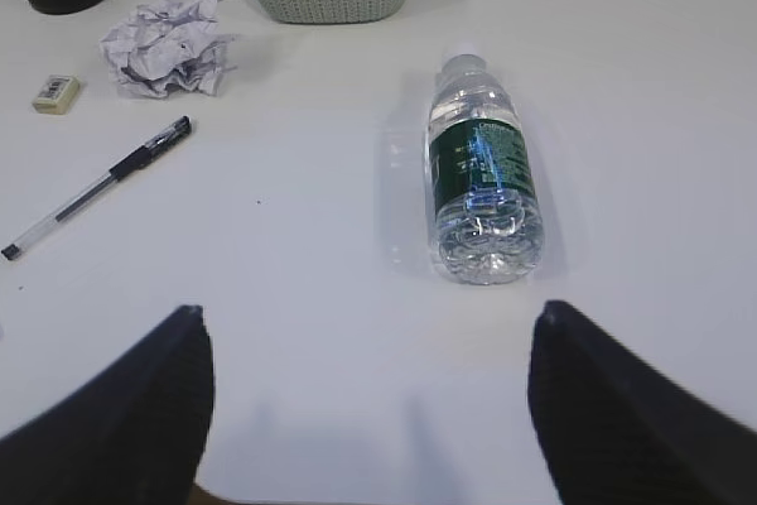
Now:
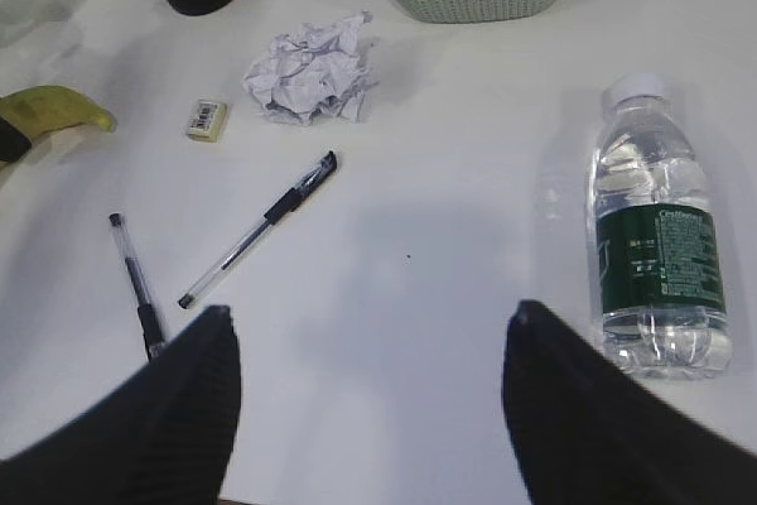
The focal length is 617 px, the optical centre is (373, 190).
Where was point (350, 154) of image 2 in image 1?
[204, 123]
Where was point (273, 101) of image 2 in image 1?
[128, 66]
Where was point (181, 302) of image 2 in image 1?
[5, 252]
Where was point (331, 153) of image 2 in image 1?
[185, 118]
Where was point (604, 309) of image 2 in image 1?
[437, 212]
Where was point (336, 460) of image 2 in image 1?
hidden
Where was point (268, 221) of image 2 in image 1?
[113, 176]
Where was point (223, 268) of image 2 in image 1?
[58, 218]
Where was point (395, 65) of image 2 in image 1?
[254, 53]
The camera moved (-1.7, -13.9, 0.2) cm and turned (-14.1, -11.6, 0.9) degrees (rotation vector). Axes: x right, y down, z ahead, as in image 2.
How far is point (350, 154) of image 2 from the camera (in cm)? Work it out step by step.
Same point in image 1: (204, 123)
Lens distortion: small
Without the rotation = (204, 123) rotated by (14.1, 11.6, -0.9) degrees = (325, -32)
Disparity in y = -32 − 154 = -186 px
Pixels from centre = -32 − 190 = -222 px
Depth = (focal length × move down − pixels from centre × move ahead) ÷ disparity = (617 × (-13.9) − (-222) × 0.2) ÷ (-186) = (-8576.3 − (-44.4)) ÷ (-186) = -8531.9 ÷ (-186) = 45.9 cm
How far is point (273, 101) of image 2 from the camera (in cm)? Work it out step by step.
Same point in image 1: (128, 66)
Lens distortion: small
Without the rotation = (128, 66) rotated by (14.1, 11.6, -0.9) degrees = (247, -88)
Disparity in y = -88 − 101 = -189 px
Pixels from centre = -88 − 190 = -278 px
Depth = (focal length × move down − pixels from centre × move ahead) ÷ disparity = (617 × (-13.9) − (-278) × 0.2) ÷ (-189) = (-8576.3 − (-55.6)) ÷ (-189) = -8520.7 ÷ (-189) = 45.1 cm
